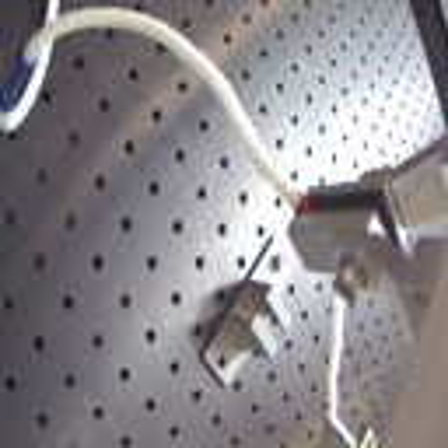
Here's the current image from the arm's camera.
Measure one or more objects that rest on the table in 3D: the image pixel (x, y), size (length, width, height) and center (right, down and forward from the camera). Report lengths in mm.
gray metal bracket: [246, 330], [99, 43, 29], [32, 49, 262] mm

